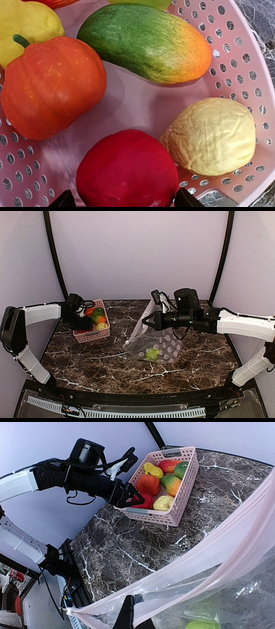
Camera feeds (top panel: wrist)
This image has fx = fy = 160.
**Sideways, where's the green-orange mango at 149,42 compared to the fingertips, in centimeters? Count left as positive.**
-1.7

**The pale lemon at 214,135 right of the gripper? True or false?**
True.

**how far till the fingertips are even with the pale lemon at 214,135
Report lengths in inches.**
0.7

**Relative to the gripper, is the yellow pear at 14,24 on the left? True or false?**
True.

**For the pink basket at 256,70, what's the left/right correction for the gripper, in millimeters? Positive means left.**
-103

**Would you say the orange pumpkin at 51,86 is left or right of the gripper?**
left

